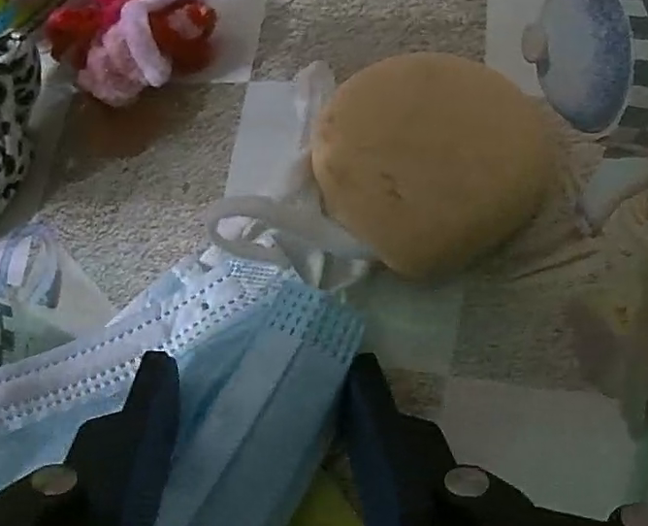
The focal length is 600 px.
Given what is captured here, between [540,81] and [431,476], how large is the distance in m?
0.094

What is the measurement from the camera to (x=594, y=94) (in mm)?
127

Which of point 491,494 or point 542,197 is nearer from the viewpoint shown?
point 491,494

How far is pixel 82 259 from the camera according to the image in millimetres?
156

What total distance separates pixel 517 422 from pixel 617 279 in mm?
37

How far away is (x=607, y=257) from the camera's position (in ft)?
0.397

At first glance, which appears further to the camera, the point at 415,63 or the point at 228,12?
the point at 228,12

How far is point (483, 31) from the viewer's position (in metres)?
0.137

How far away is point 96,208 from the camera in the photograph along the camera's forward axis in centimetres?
15.8

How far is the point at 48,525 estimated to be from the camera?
69 millimetres

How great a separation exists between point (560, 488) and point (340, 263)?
0.071m

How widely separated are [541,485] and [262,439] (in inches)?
2.41

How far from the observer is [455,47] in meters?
0.138

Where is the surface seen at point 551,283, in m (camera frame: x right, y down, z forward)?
(0.050, 0.005, 0.124)

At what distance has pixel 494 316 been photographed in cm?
12.6

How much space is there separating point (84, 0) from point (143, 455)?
0.134 meters

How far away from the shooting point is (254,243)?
137mm

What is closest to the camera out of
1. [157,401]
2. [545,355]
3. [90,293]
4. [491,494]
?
[491,494]

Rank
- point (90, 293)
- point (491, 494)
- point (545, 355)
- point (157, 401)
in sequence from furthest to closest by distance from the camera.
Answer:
point (90, 293) > point (545, 355) > point (157, 401) > point (491, 494)

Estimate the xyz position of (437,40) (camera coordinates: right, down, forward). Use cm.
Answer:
(2.9, -5.5, 13.9)

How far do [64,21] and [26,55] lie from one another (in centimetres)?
2.4

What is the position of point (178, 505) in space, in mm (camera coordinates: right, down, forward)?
(-26, 46, 104)

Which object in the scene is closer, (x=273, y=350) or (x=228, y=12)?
(x=273, y=350)
